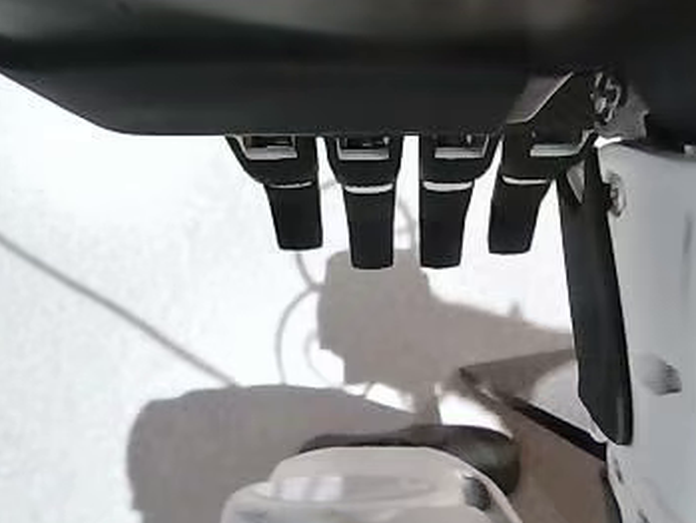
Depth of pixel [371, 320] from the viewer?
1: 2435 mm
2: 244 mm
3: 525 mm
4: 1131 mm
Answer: 3
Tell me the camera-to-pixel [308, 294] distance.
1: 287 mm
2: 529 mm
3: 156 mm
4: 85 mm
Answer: 2
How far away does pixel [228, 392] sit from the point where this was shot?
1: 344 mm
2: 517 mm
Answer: 2
